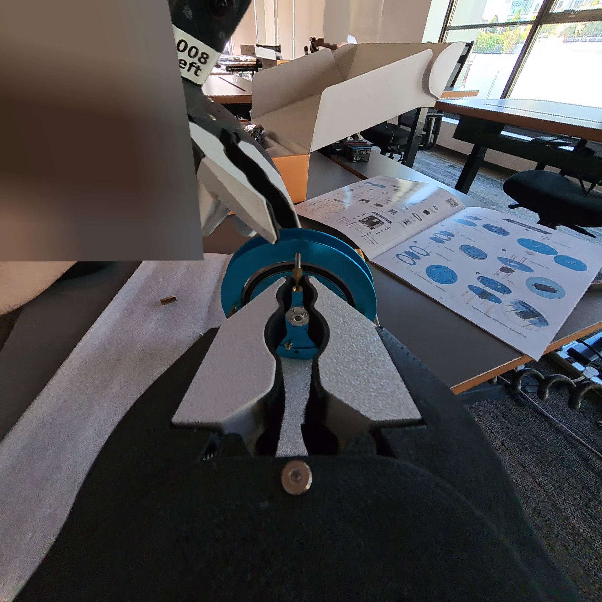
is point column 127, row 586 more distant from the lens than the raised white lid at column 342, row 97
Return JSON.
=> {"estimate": false}
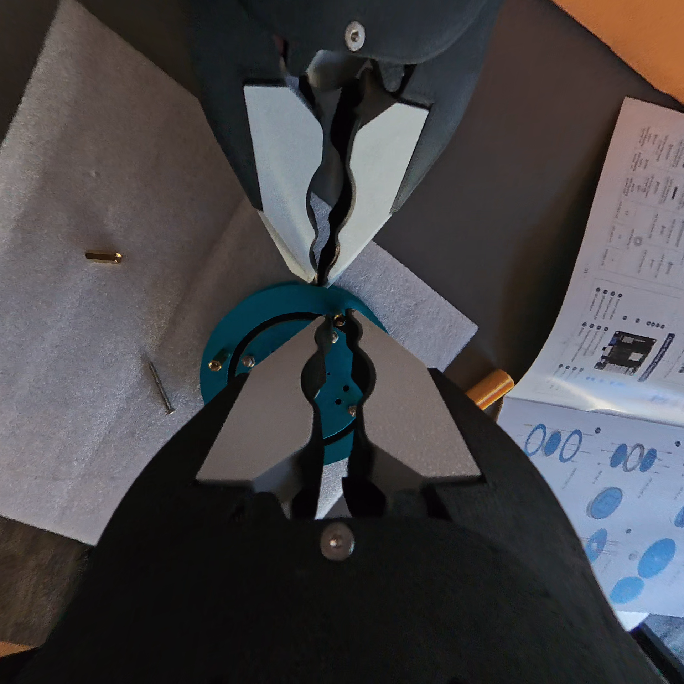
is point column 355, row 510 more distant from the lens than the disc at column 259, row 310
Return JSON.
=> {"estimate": true}
